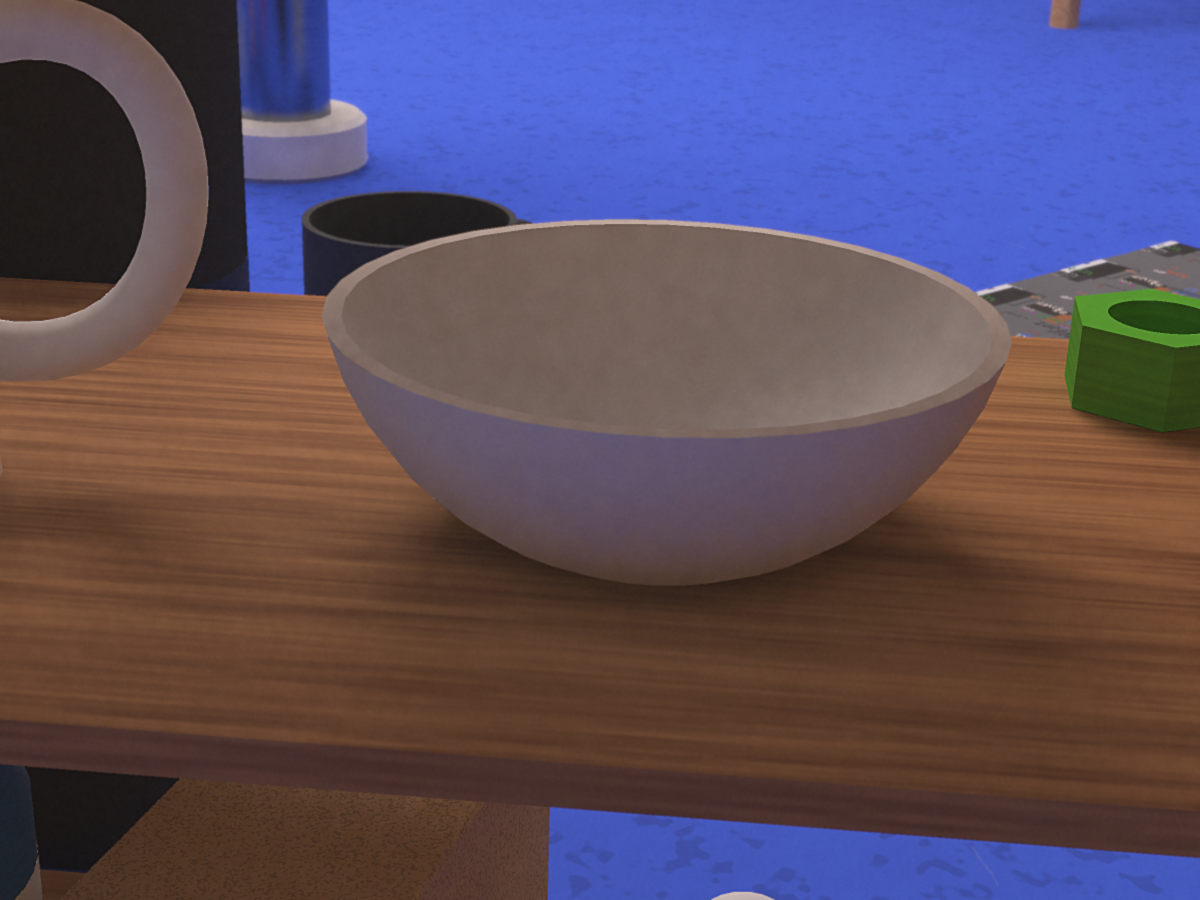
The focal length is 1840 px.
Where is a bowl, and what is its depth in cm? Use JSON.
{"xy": [663, 365], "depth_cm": 33.2}
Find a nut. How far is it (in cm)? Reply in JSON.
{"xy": [1136, 359], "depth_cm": 34.4}
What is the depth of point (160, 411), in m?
0.340
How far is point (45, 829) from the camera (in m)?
0.480
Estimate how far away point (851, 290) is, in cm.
32.2
